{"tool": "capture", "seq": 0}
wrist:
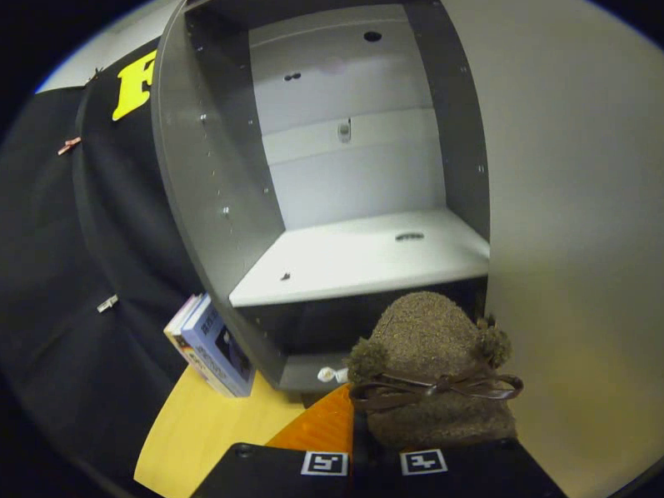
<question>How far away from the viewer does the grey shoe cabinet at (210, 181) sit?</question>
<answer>32.4 cm</answer>
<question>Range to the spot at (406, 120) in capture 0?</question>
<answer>46.2 cm</answer>
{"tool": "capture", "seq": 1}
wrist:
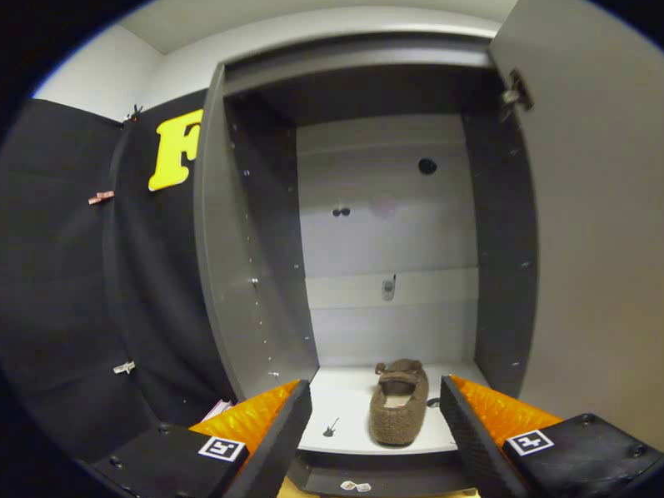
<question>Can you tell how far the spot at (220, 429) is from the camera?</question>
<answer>8.4 cm</answer>
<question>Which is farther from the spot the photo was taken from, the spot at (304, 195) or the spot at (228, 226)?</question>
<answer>the spot at (304, 195)</answer>
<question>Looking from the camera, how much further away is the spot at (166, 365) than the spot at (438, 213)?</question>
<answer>21.3 cm</answer>
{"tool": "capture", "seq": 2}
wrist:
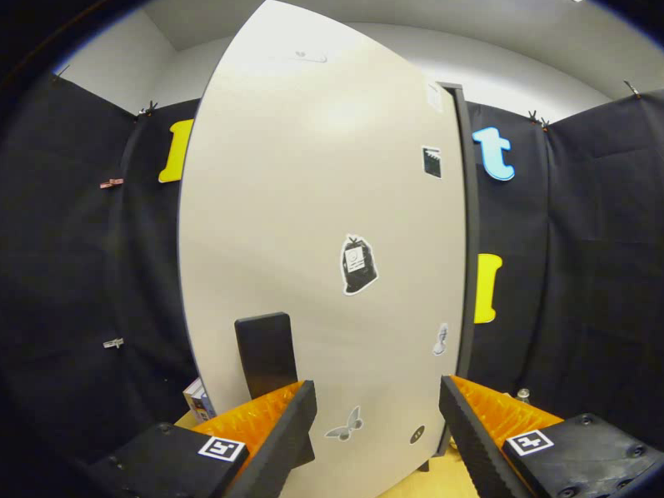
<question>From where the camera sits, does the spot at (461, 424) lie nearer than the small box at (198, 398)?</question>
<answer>yep</answer>
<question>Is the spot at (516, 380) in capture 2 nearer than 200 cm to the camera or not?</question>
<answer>yep</answer>
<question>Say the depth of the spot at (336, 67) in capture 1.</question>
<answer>26.1 cm</answer>
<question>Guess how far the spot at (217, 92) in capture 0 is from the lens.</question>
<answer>33.0 cm</answer>
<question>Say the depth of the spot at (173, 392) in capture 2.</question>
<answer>79.3 cm</answer>
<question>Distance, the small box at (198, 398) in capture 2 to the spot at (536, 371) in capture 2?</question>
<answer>132.3 cm</answer>
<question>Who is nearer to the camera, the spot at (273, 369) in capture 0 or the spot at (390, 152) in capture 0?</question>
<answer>the spot at (273, 369) in capture 0</answer>
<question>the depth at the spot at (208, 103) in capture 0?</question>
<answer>31.2 cm</answer>
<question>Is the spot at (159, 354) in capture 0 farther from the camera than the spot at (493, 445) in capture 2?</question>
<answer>yep</answer>
